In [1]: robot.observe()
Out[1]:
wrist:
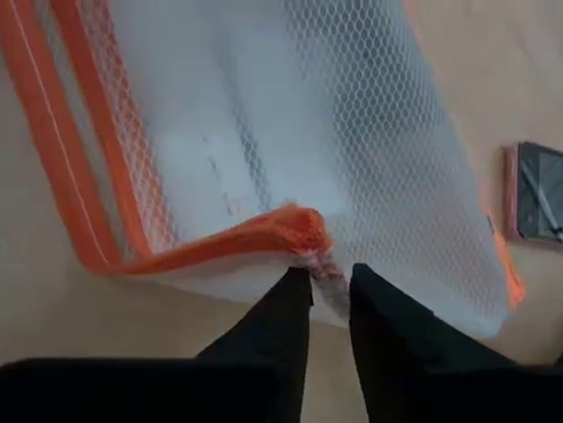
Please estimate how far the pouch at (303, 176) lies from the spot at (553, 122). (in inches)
9.0

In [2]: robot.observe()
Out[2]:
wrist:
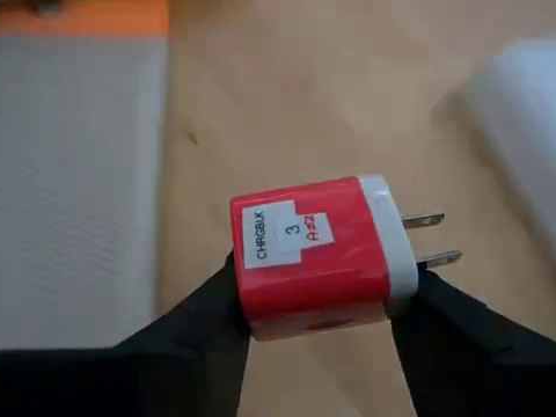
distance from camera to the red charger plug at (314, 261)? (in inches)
3.2

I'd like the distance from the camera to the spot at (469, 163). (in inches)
7.7

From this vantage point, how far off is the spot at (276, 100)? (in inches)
7.4

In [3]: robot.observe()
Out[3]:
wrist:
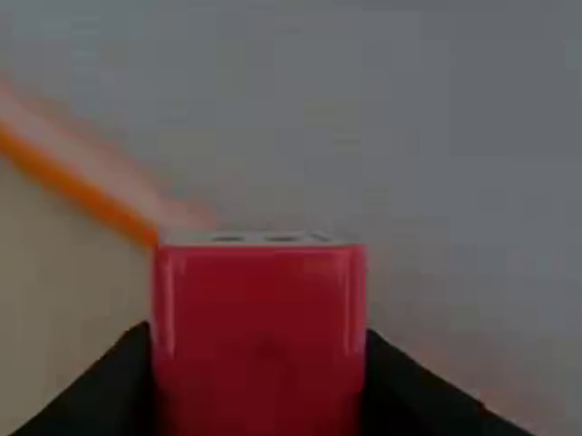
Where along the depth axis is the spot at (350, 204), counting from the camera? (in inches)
6.4

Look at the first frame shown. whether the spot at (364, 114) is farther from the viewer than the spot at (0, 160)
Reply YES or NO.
YES

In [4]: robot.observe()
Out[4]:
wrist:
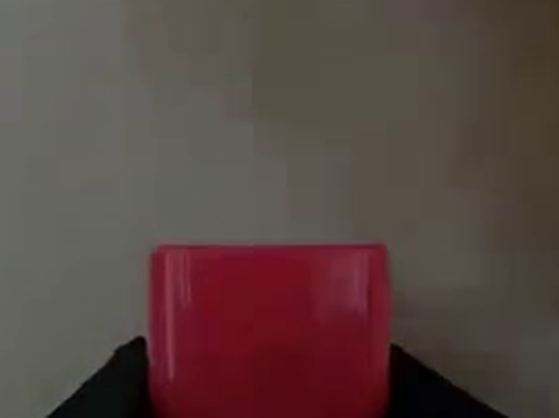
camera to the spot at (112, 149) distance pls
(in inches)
5.5

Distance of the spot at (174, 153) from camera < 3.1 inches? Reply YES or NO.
NO

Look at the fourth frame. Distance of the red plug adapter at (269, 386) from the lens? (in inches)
3.4

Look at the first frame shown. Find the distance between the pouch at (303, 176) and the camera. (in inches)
8.2

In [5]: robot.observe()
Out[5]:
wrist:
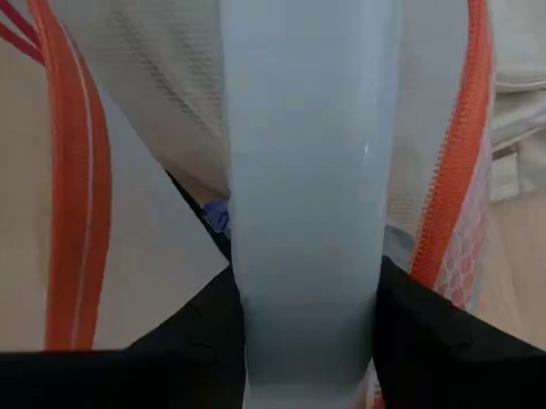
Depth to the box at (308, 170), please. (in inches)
2.9

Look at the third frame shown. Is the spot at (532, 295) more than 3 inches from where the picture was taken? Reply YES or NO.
YES

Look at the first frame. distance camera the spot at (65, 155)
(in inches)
6.8

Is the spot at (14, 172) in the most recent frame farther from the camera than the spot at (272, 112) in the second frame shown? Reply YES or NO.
YES

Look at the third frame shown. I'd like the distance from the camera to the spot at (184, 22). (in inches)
6.7

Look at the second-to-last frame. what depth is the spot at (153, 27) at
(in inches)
5.7

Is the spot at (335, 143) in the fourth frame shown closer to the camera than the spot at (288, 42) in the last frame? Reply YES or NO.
NO

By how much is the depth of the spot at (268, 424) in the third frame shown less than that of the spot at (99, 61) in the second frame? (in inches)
3.6

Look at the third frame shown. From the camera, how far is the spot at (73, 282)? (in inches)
6.6

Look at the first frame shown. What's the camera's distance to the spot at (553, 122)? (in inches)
11.6

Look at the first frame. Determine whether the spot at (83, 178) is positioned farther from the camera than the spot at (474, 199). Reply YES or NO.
NO

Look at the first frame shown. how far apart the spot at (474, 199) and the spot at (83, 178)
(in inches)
9.1

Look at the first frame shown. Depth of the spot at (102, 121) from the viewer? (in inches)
7.0

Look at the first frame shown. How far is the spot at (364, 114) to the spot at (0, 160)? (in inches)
7.4

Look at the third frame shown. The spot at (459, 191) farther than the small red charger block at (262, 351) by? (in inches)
2.9

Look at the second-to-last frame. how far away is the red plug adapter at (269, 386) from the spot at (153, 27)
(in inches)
3.5

